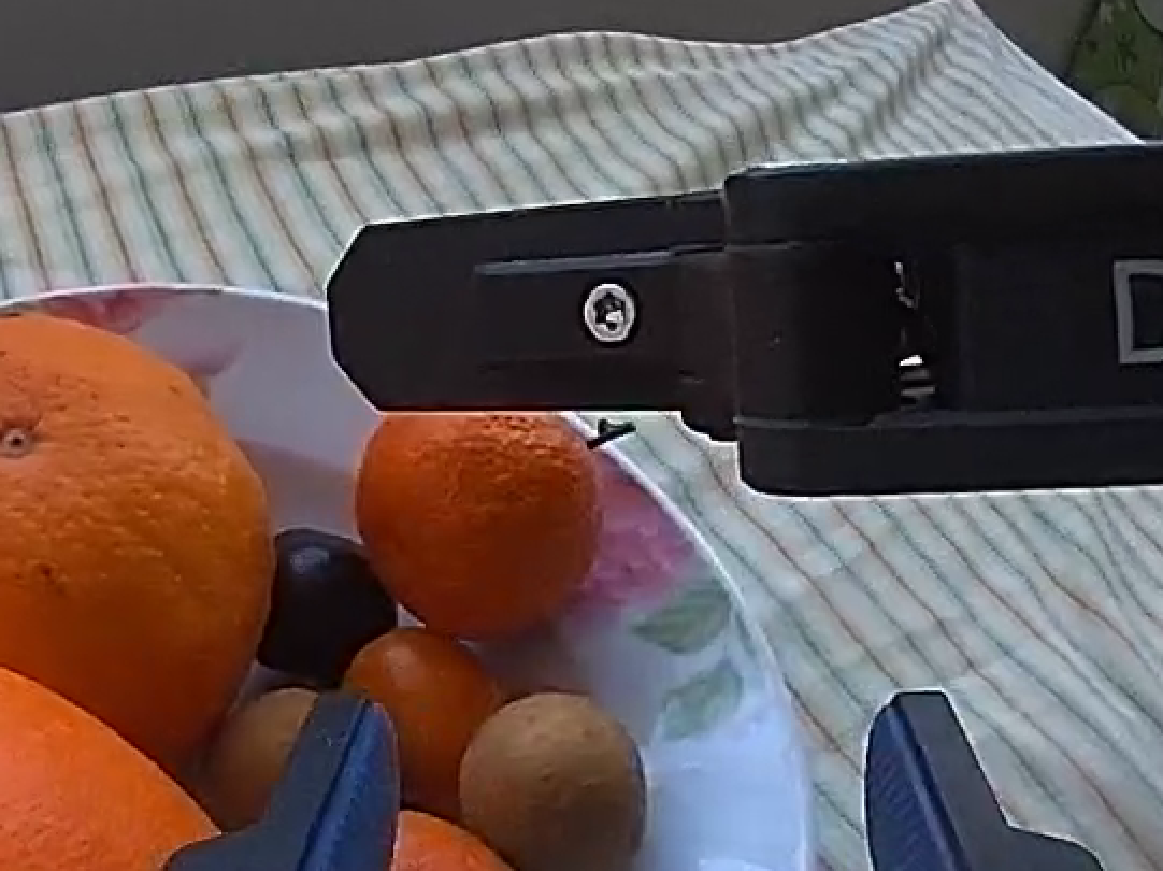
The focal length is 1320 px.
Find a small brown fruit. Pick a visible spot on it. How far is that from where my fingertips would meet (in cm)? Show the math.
Where the fingertips would meet: pixel (630, 730), depth ~ 13.1 cm
Small brown fruit: pixel (555, 777), depth ~ 16.5 cm
Ahead = object depth - fingertip depth = 16.5 - 13.1 = 3.4 cm
Right of the fingertips ~ -1.0 cm
Down from the fingertips ~ 1.6 cm
Distance = sqrt(ahead**2 + right**2 + down**2) = sqrt(3.4**2 + (-1.0)**2 + 1.6**2) = 3.9 cm
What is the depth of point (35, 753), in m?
0.108
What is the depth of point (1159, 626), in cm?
26.3
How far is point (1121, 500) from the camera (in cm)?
29.1
